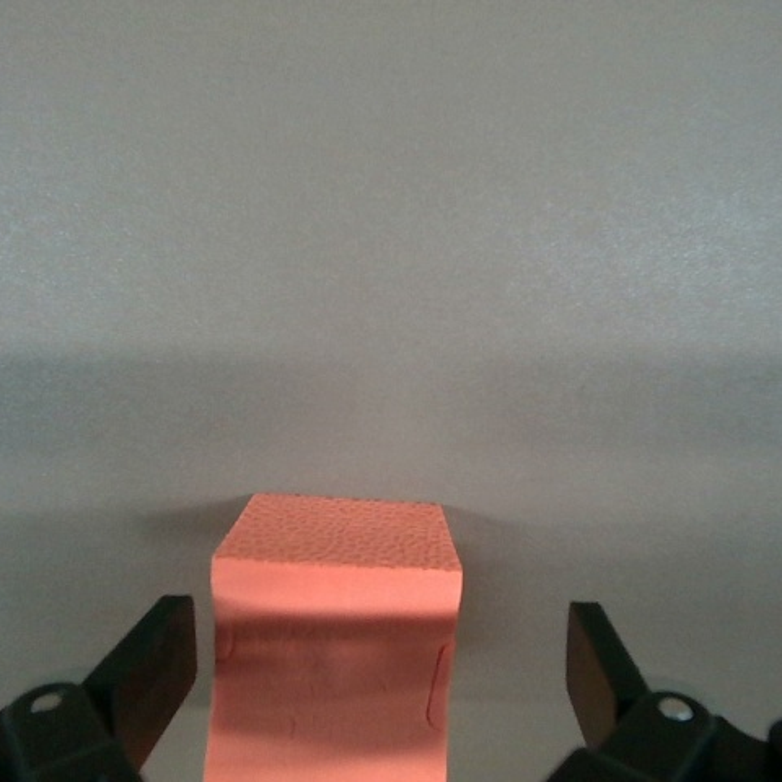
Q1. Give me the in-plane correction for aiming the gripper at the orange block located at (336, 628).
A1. left 0.9 cm / up 1.2 cm

